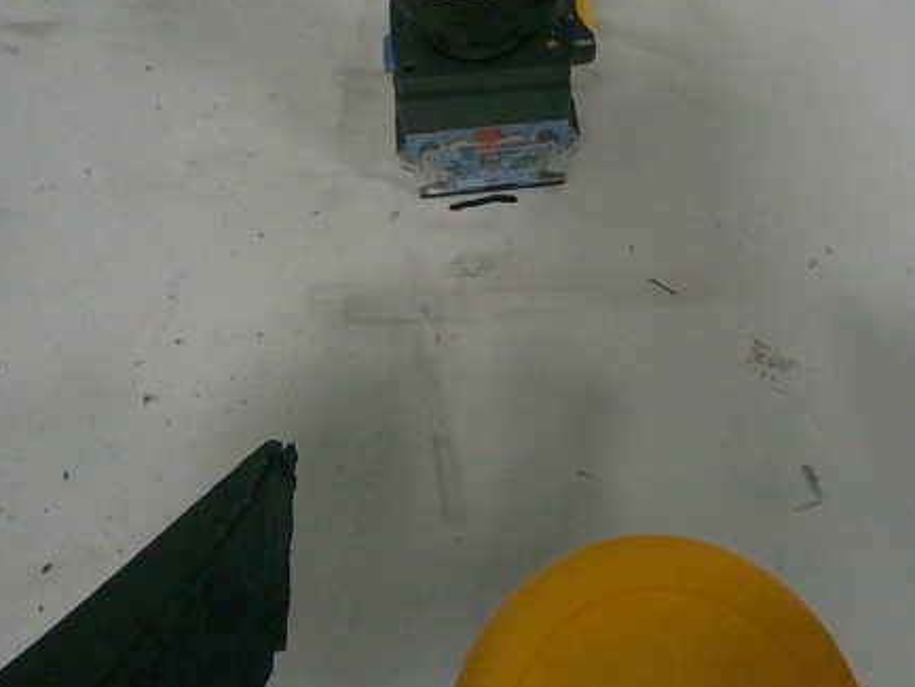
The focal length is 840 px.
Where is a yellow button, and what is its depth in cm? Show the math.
Location: (658, 645)
Edges: (474, 643), (835, 643)
Size in the image = 835 − 474 = 361 px
Physical size ≈ 3.3 cm
Distance from the camera = focal length × physical size ÷ size in the image = 840 × 3.3 ÷ 361 = 7.7 cm
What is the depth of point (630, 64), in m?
0.199
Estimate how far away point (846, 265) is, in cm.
17.7
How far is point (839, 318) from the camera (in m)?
0.172
